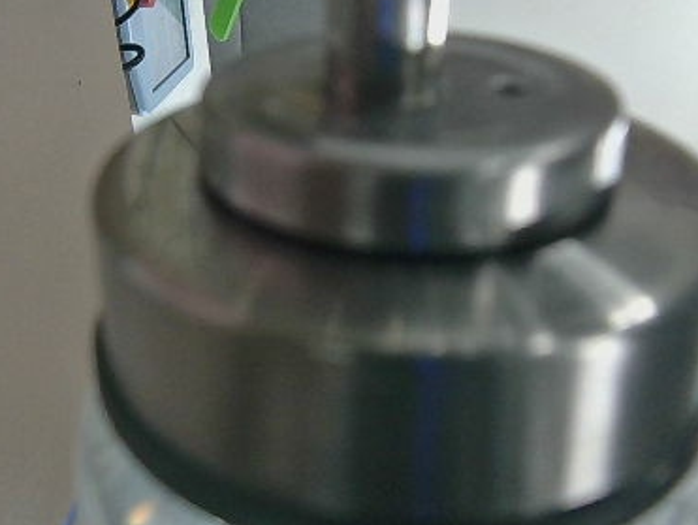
Which one's further back, pixel (608, 426) or pixel (315, 349)?
Answer:
pixel (608, 426)
Which is further into the scene, pixel (74, 108) or pixel (2, 89)?
Answer:
pixel (74, 108)
Quick check: how far is pixel (315, 349) from pixel (555, 318) in cm? Just the number.
Answer:
6.7
Relative to the camera, is pixel (661, 330) nearer than pixel (555, 318)? Reply YES or NO.
Answer:
NO
How far is pixel (74, 108) located from pixel (2, 89) in cm? Just the number.
Answer:
8.9
